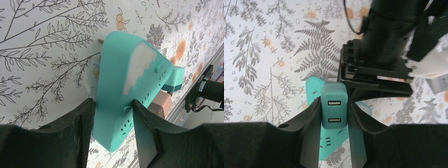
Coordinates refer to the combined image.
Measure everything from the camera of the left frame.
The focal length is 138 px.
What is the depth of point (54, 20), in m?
0.109
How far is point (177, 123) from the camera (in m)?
0.420
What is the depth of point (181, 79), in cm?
26.1
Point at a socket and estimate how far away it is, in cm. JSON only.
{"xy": [129, 91], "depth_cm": 12.3}
